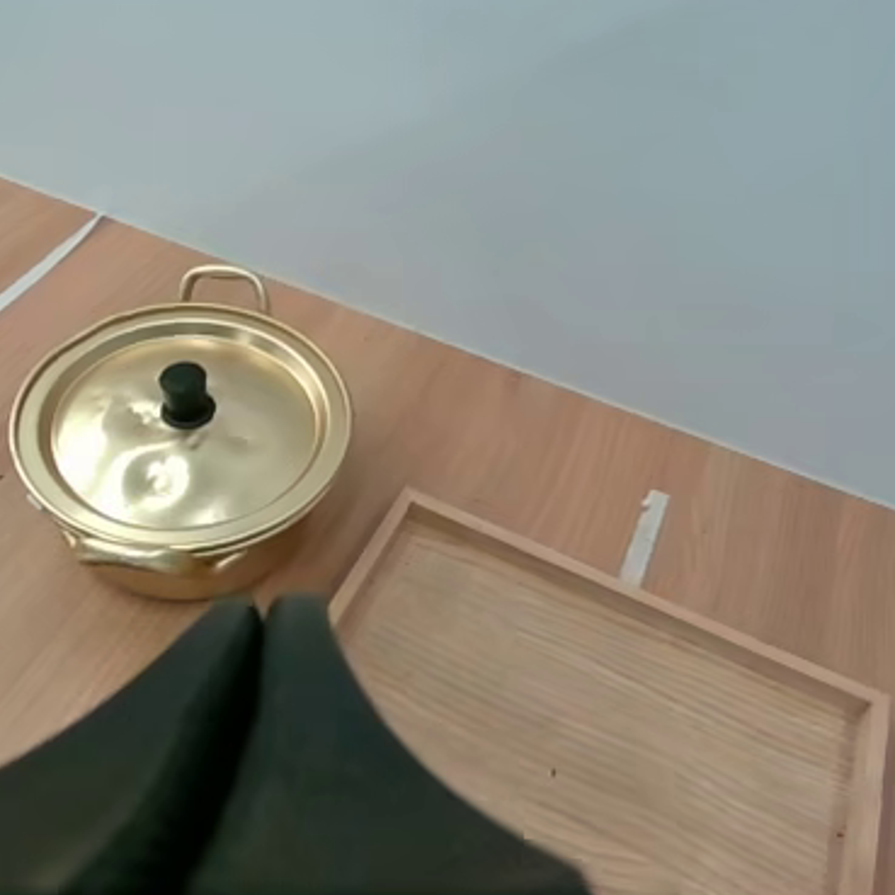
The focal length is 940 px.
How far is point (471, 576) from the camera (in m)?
0.50
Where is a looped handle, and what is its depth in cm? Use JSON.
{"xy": [204, 270], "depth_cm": 54.0}
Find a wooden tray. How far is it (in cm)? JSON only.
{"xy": [668, 750], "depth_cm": 43.6}
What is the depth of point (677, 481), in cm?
57.0
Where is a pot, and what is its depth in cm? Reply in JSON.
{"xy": [183, 432], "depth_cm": 46.6}
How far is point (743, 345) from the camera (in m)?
0.54
